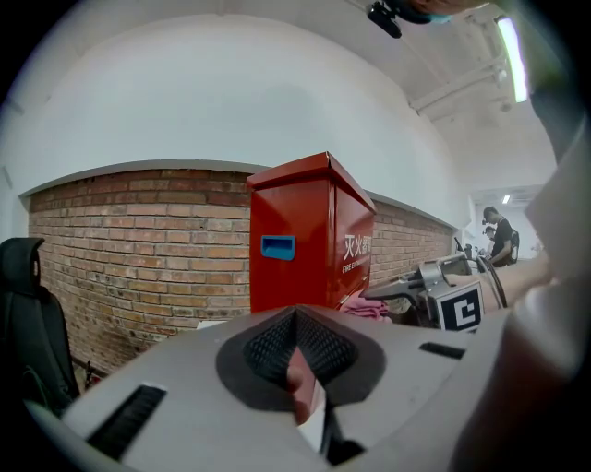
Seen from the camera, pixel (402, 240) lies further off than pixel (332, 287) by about 840 mm.
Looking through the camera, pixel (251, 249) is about 281 mm away.
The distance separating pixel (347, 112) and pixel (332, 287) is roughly 951 mm.
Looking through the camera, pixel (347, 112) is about 624 mm away.
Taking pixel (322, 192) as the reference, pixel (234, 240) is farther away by 415 mm.
